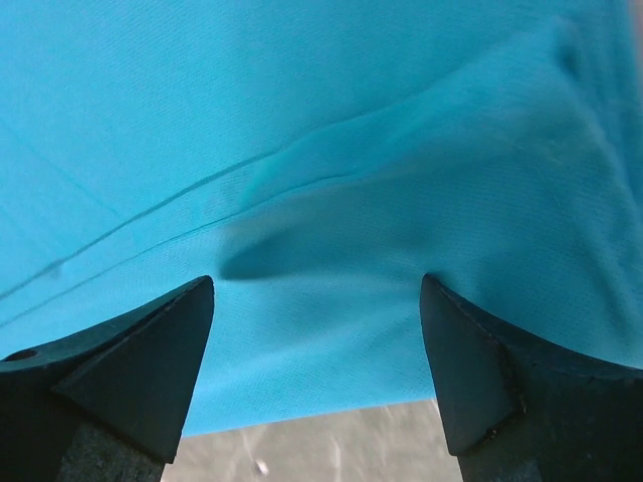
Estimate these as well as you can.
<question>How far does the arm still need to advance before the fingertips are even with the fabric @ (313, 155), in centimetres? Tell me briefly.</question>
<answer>The gripper's remaining advance to be level with the fabric @ (313, 155) is 2.7cm.</answer>
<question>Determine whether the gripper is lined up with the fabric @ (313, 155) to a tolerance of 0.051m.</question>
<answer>Yes</answer>
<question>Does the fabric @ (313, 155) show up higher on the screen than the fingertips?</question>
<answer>Yes.</answer>
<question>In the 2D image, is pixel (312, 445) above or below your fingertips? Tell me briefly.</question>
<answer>Pixel (312, 445) appears below the fingertips in the 2D image.</answer>
